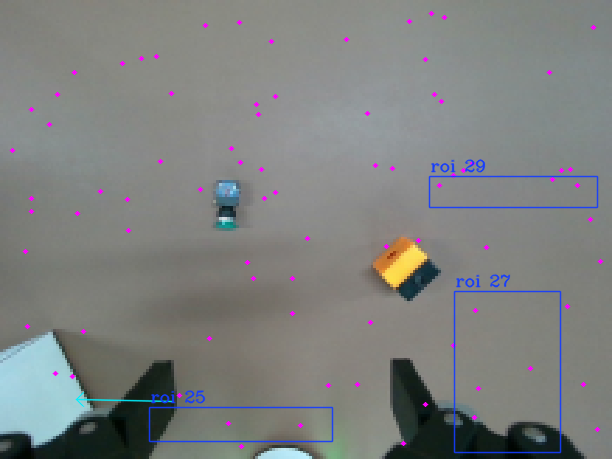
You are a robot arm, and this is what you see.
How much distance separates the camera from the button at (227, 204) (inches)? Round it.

about 24 inches

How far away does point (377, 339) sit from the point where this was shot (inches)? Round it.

about 26 inches

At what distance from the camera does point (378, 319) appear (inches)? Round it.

about 26 inches

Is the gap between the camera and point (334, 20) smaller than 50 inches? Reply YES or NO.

YES

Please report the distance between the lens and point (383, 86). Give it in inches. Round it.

about 24 inches

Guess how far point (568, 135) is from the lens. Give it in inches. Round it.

about 24 inches

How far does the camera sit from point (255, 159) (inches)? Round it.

about 24 inches

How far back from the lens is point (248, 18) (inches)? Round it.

about 23 inches

